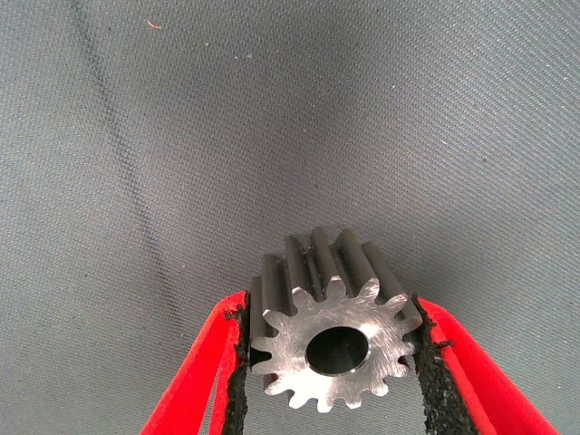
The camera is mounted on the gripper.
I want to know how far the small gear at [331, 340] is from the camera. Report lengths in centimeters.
8.9 cm

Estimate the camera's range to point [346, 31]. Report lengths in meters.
0.080 m

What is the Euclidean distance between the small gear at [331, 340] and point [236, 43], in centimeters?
7.4 cm

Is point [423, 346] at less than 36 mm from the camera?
no

